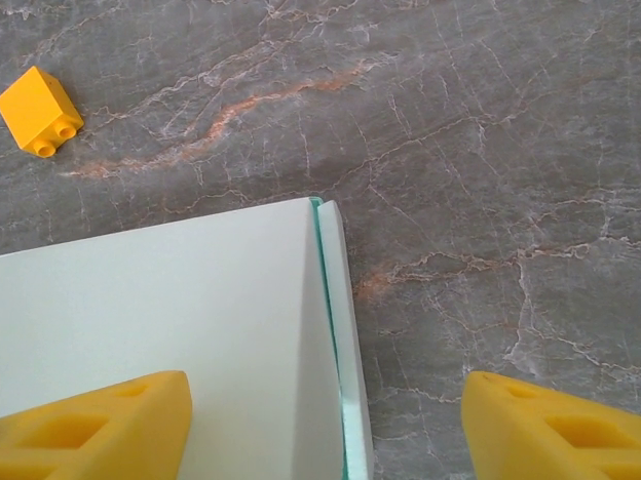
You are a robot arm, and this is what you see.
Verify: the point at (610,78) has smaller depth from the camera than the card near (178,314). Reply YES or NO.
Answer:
NO
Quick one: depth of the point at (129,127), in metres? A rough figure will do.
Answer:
0.22 m
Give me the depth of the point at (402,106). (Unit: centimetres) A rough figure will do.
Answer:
19 cm
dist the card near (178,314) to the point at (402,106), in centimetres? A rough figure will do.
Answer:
14 cm
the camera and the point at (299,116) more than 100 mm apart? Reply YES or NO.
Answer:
YES
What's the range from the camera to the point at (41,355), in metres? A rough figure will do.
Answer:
0.12 m
